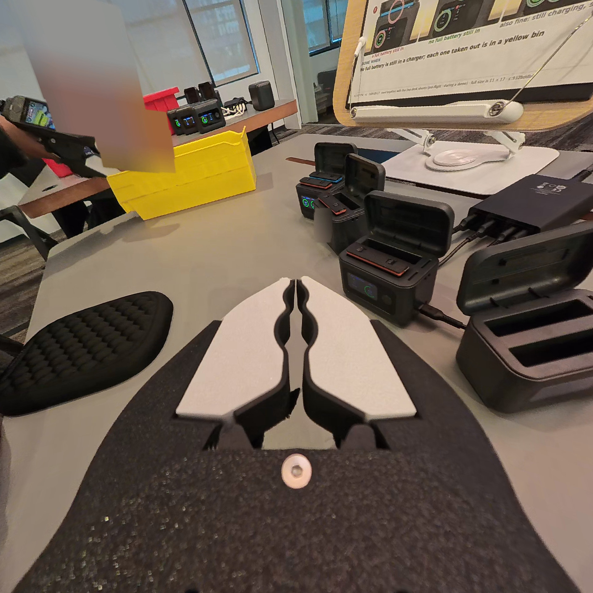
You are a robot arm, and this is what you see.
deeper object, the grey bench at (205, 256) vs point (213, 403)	grey bench at (205, 256)
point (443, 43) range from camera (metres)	0.277
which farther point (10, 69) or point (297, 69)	point (297, 69)
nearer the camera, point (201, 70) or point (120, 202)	point (120, 202)
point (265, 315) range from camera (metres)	0.098
